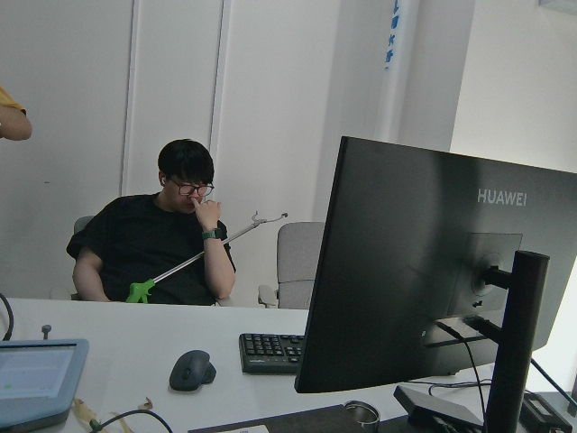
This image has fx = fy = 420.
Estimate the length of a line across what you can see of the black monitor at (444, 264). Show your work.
True size ~ 31.2 cm
Edge pixels: (426, 376), (462, 155)
Size in the image = sqrt((462 - 426)**2 + (376 - 155)**2) = 224 px
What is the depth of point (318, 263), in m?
0.477
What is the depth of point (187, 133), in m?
2.168
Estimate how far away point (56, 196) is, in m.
2.089
